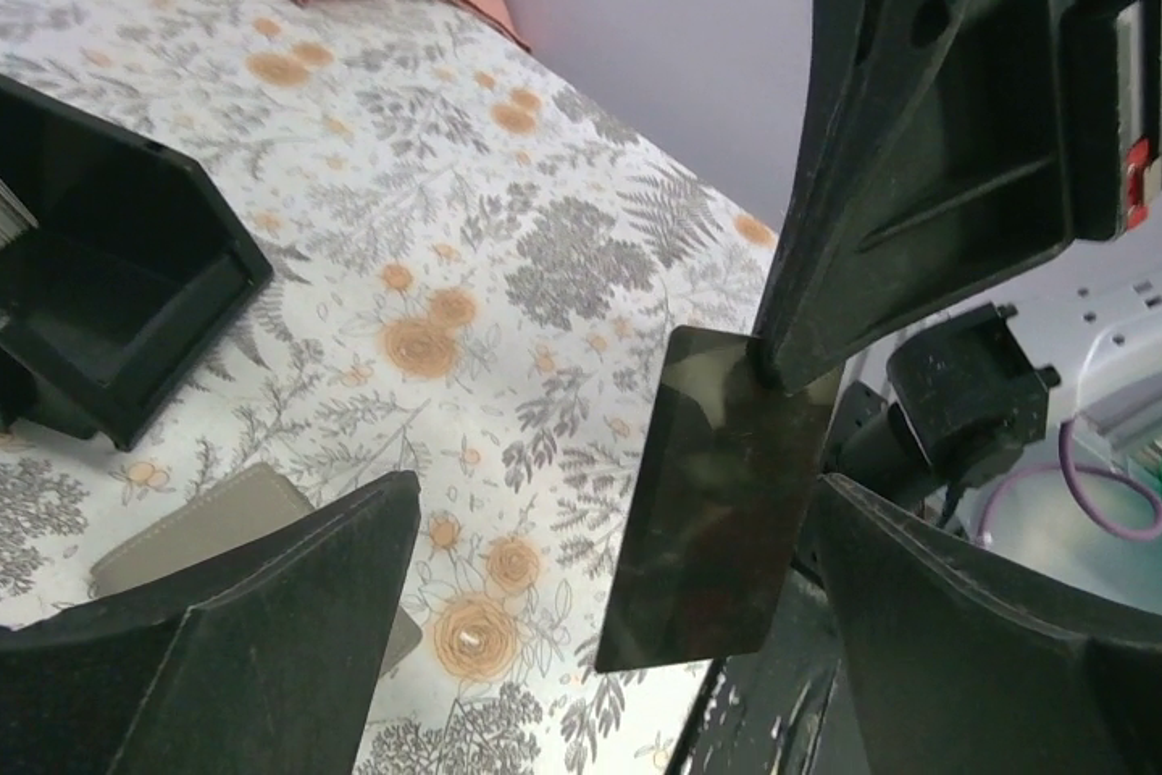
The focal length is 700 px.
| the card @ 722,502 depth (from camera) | 16.6 cm |
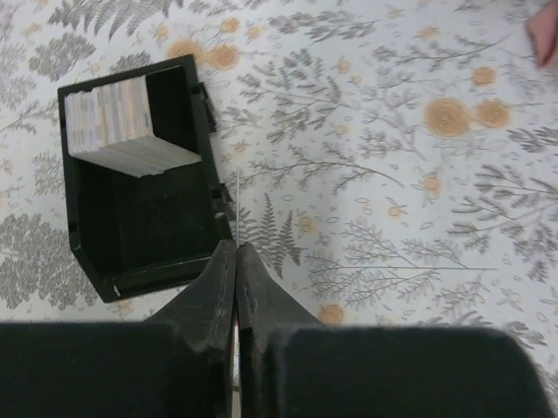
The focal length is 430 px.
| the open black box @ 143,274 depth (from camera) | 34.2 cm |
